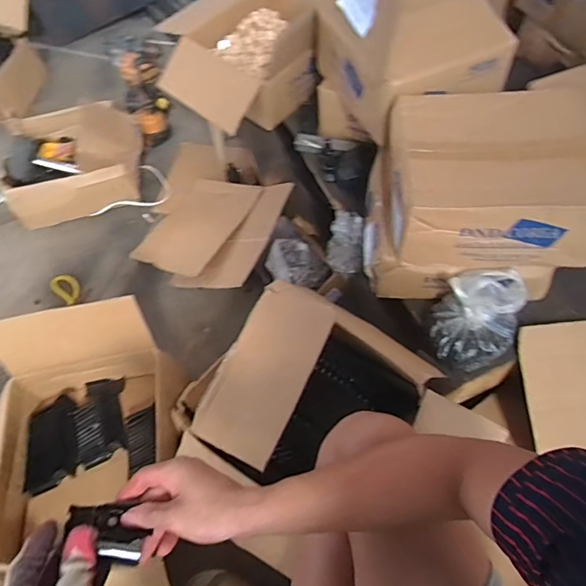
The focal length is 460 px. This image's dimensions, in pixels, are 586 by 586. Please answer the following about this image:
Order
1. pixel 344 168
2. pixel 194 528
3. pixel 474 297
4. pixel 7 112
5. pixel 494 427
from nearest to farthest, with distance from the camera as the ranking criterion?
pixel 194 528, pixel 494 427, pixel 474 297, pixel 344 168, pixel 7 112

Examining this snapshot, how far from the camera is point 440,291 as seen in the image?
86.3 cm

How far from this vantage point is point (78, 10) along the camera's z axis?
1.83 m

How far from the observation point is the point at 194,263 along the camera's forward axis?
1.10 m

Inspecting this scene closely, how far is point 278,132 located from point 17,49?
1.06 meters

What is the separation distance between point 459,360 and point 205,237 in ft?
2.19

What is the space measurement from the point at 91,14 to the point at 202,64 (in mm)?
1063

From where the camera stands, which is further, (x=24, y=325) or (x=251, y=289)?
(x=251, y=289)

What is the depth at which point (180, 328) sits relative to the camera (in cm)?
107.8

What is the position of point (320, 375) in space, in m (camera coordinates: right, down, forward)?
(0.047, 0.139, 0.782)

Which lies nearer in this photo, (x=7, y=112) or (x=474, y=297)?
(x=474, y=297)

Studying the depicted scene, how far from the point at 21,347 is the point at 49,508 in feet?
0.97

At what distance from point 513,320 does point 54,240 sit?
44.04 inches

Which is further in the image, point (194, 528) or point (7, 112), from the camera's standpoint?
point (7, 112)

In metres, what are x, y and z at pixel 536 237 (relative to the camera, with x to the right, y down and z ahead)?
(0.370, -0.084, 0.700)

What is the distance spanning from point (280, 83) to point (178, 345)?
66.6 cm

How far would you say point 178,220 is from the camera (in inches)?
49.17

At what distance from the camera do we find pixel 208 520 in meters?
0.43

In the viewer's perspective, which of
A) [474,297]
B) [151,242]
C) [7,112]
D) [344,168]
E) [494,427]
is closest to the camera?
[494,427]

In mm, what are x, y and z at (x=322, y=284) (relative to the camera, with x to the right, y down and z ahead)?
(63, -19, 979)

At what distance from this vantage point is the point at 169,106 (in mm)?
1497

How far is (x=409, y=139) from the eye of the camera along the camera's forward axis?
762 mm

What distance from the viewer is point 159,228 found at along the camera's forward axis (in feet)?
4.14
